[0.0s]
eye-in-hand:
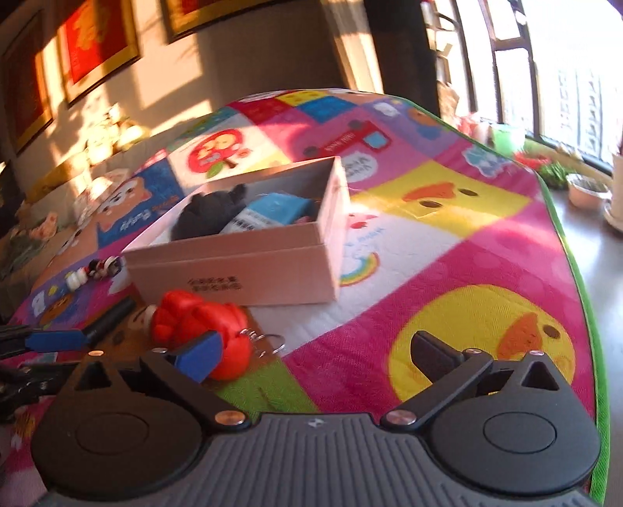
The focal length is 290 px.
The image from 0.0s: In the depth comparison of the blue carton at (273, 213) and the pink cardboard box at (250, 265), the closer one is the pink cardboard box.
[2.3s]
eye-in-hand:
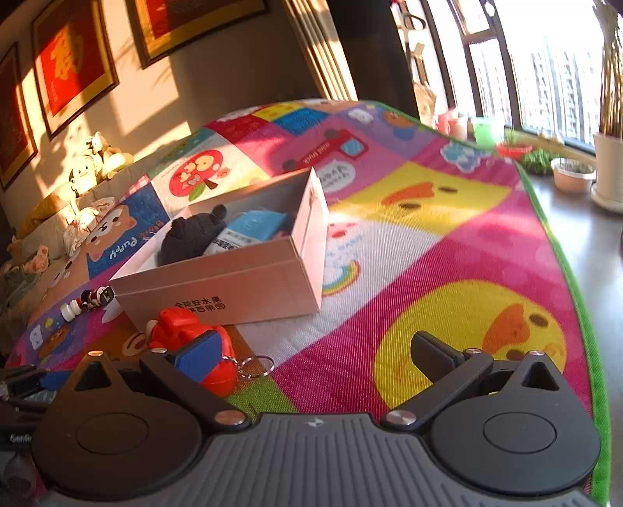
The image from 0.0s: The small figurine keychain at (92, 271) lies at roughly 35.0 centimetres from the camera.
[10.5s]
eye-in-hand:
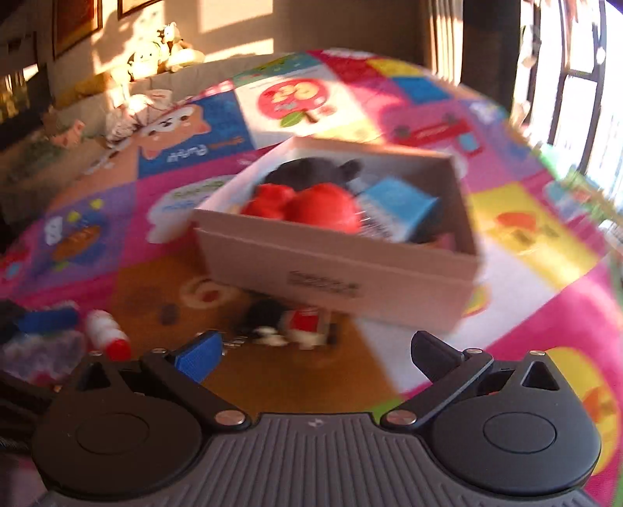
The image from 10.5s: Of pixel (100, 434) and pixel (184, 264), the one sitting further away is pixel (184, 264).
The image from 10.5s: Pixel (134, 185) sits 36.5 centimetres from the camera.
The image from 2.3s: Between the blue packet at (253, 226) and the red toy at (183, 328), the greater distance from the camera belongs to the blue packet.
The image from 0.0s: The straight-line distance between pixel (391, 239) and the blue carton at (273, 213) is 11.8 centimetres.
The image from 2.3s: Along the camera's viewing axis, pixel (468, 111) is 279.8 centimetres out.
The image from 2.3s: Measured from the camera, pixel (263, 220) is 28.7 centimetres away.
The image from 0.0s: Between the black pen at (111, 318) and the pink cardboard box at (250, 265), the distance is 17.9 centimetres.
